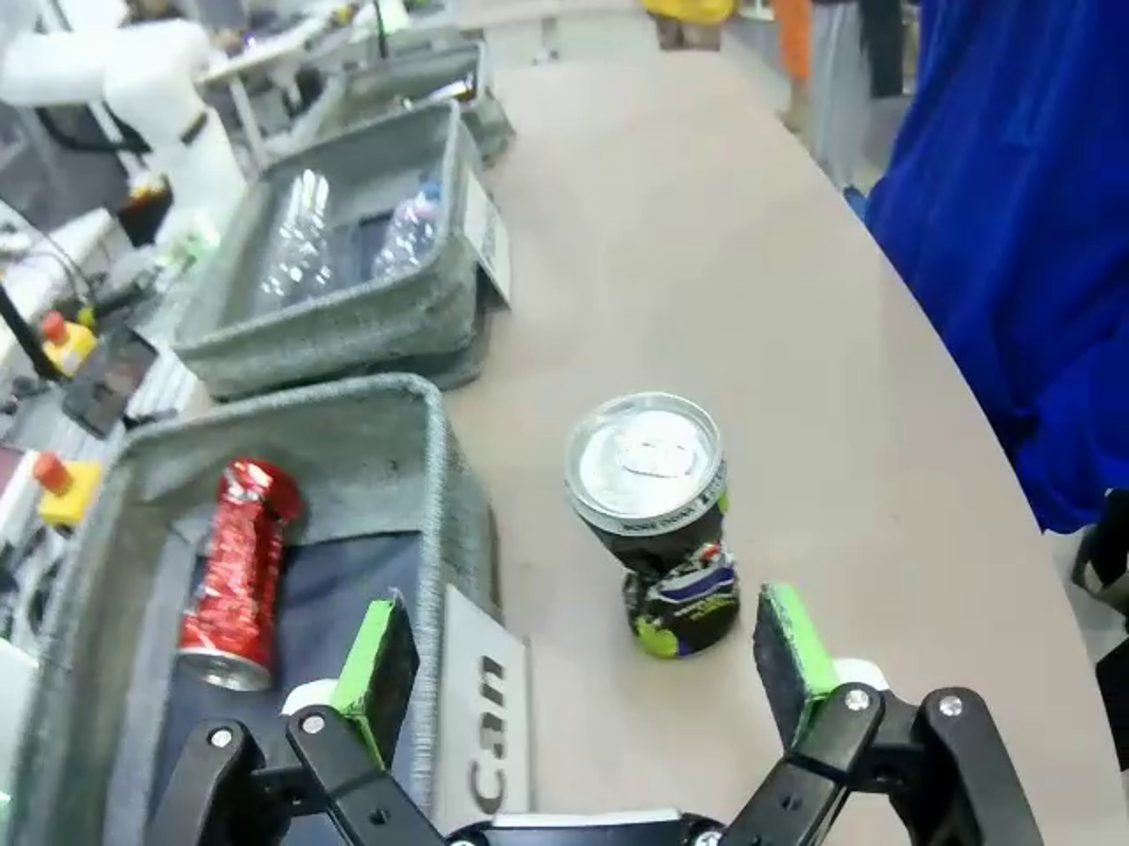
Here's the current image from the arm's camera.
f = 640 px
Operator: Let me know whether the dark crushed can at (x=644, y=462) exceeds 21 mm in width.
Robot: Yes
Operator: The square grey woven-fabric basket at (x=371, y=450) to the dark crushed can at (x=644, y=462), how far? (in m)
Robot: 0.197
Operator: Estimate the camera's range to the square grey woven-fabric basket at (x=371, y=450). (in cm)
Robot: 35.4
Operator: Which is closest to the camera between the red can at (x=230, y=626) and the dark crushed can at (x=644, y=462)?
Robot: dark crushed can
